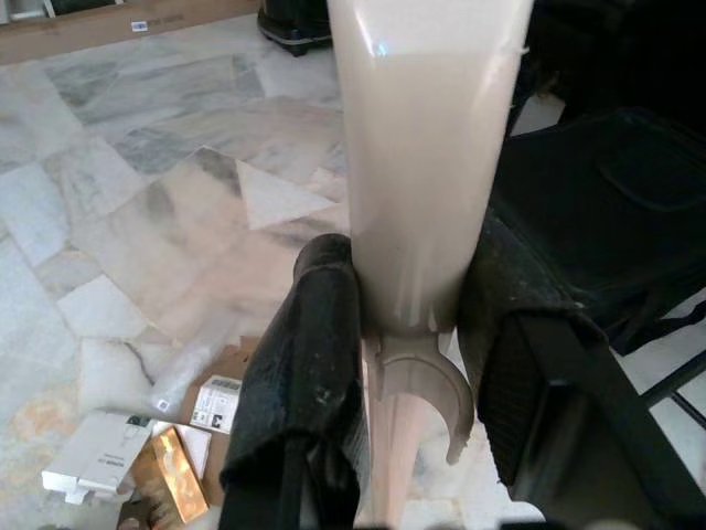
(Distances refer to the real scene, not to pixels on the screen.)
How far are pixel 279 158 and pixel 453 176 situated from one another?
1150mm

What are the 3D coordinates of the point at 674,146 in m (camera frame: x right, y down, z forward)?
(0.615, -0.215, 0.856)

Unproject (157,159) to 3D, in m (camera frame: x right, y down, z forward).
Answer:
(-0.510, -0.257, 1.158)

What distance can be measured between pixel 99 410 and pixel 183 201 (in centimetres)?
50.5

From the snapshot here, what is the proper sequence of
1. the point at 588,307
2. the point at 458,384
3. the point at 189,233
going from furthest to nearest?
the point at 189,233 > the point at 588,307 > the point at 458,384

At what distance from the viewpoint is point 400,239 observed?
0.07 m

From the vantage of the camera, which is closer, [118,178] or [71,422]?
[71,422]

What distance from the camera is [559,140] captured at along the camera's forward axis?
2.820ft

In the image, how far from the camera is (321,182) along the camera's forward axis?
1111mm

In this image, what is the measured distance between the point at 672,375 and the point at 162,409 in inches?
32.47

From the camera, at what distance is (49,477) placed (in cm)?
63.3

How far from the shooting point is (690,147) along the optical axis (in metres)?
0.85

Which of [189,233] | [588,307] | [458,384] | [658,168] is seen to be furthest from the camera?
[189,233]

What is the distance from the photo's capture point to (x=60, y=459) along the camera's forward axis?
65.0 centimetres

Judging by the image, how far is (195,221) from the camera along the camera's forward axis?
40.46 inches

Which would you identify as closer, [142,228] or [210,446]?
[210,446]

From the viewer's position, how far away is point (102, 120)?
1.26 meters

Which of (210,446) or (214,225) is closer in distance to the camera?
(210,446)

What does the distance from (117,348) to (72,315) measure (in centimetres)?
13.2

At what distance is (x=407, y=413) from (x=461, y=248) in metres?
0.05

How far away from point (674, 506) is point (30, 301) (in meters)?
1.08

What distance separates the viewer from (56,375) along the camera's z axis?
0.81 meters

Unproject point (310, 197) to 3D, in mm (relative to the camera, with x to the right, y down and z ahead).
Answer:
(-104, -149, 1078)
